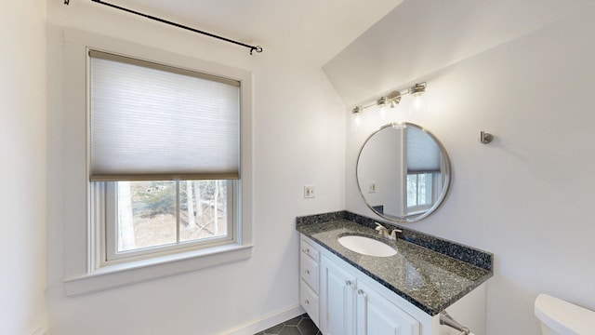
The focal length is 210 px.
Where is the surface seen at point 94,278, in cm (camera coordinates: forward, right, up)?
(120, -119, -65)

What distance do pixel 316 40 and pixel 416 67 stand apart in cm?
75

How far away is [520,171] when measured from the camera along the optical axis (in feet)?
3.39

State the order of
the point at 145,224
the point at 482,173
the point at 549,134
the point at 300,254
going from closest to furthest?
the point at 549,134
the point at 482,173
the point at 145,224
the point at 300,254

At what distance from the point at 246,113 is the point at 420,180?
1386 mm

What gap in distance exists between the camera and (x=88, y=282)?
1190mm

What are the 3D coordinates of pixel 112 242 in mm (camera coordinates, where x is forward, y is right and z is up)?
(1335, -1202, -487)

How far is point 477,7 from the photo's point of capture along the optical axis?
1027mm

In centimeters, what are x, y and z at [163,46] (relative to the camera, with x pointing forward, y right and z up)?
(136, -89, 80)

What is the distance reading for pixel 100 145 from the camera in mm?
1218

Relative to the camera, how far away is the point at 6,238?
90cm

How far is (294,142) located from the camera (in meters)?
1.84

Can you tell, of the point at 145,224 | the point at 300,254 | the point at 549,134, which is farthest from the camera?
the point at 300,254

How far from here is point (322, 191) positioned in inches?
79.3

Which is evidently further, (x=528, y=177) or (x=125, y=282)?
(x=125, y=282)

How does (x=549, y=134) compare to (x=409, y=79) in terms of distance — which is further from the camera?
(x=409, y=79)

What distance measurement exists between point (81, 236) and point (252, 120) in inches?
49.5

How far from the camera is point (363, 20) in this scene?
1352 mm

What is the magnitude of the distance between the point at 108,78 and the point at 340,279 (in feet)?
6.27

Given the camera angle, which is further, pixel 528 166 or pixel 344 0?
pixel 344 0

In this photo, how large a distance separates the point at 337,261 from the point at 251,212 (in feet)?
2.42

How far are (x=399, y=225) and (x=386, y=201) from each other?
0.69 feet

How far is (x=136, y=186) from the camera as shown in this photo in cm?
140
